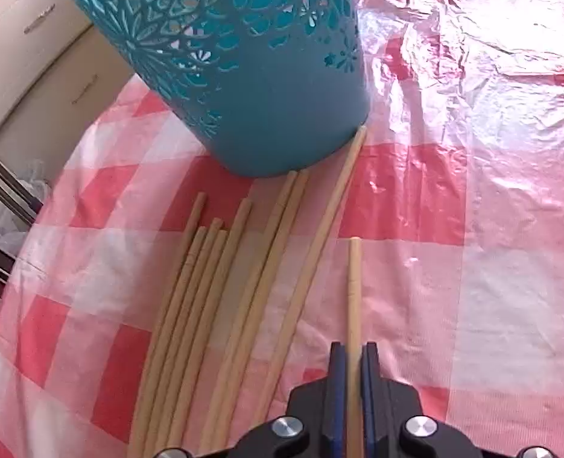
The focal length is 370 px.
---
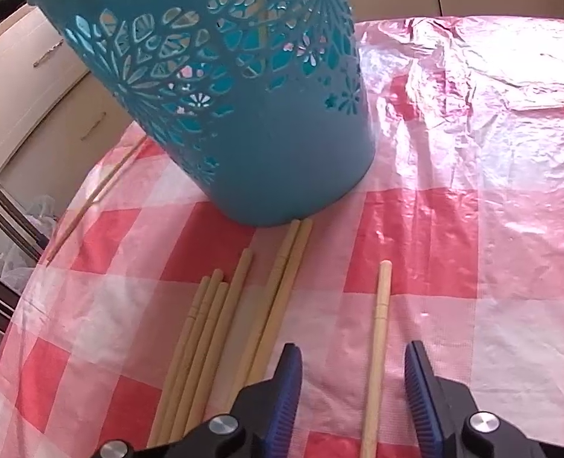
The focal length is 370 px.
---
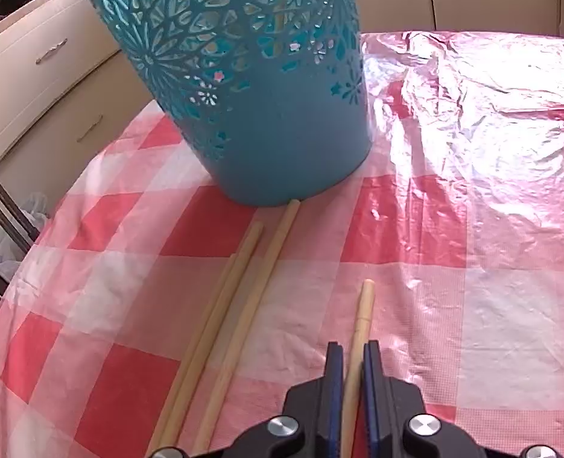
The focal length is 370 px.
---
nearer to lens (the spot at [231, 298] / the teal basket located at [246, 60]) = teal basket located at [246, 60]
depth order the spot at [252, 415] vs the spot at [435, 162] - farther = spot at [435, 162]
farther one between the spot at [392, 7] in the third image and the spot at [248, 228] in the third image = spot at [392, 7] in the third image
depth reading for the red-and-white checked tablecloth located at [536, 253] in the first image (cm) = 12.1
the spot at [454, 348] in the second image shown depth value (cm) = 11.5
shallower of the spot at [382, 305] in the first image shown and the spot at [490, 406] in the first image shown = spot at [490, 406] in the first image shown
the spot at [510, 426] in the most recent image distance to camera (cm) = 8.8
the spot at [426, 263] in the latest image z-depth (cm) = 14.3
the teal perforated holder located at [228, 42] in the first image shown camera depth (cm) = 12.8
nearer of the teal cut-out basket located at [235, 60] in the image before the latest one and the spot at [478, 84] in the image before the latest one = teal cut-out basket located at [235, 60] in the image before the latest one
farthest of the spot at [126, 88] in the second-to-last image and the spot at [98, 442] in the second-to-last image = spot at [98, 442] in the second-to-last image
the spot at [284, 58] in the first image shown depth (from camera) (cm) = 14.0
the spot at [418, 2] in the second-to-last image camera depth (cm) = 86.9
